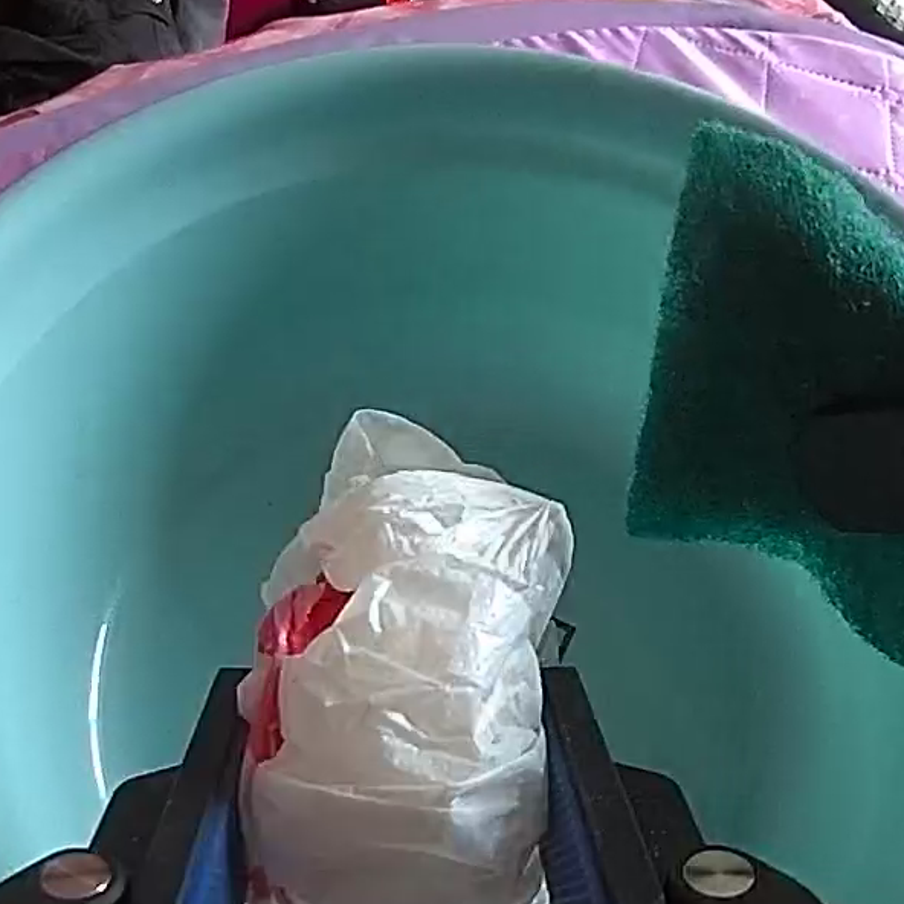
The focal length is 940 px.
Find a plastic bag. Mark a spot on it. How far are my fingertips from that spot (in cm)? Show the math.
Where the fingertips would meet: pixel (385, 702), depth ≈ 13.1 cm
Plastic bag: pixel (391, 692), depth ≈ 9.3 cm
Forward = object depth − fingertip depth = 9.3 − 13.1 = -3.8 cm
Right of the fingertips ≈ 0.1 cm
Down from the fingertips ≈ -1.1 cm
Distance = √(forward² + right² + down²) = √((-3.8)² + 0.1² + (-1.1)²) = 4.0 cm
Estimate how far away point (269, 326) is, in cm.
24.2
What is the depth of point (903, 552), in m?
0.121
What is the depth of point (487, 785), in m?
0.091
